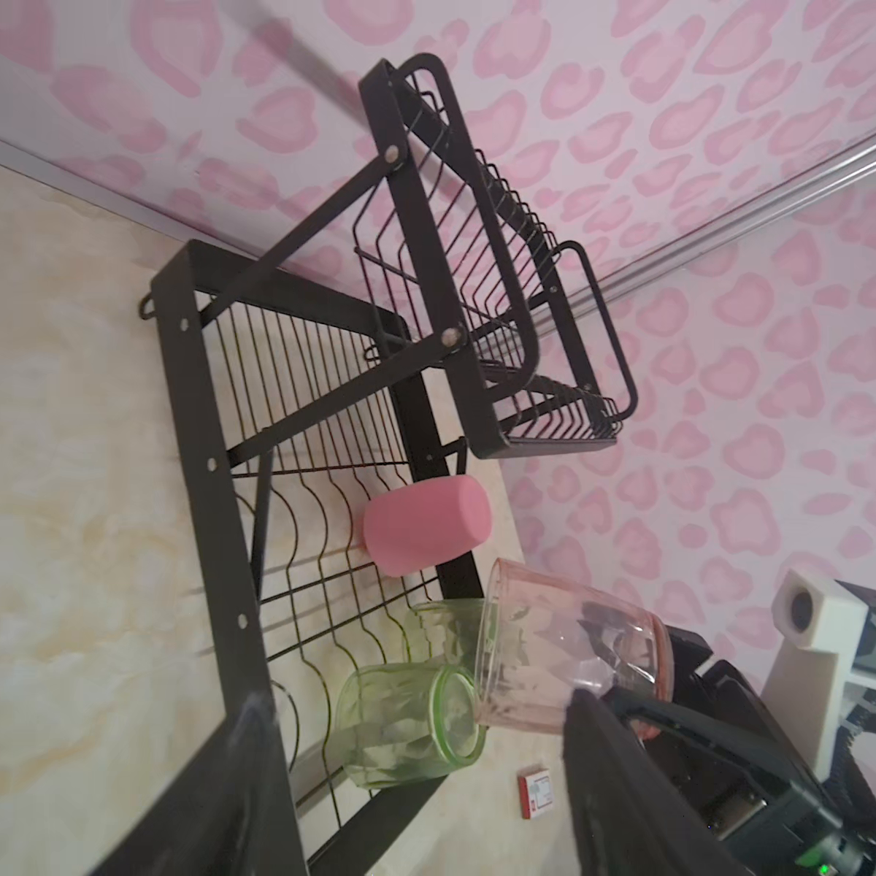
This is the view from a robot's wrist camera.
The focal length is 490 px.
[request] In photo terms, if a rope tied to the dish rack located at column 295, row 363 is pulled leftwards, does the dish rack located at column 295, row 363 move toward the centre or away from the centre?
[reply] away from the centre
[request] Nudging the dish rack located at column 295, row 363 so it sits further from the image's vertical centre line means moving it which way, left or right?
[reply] left
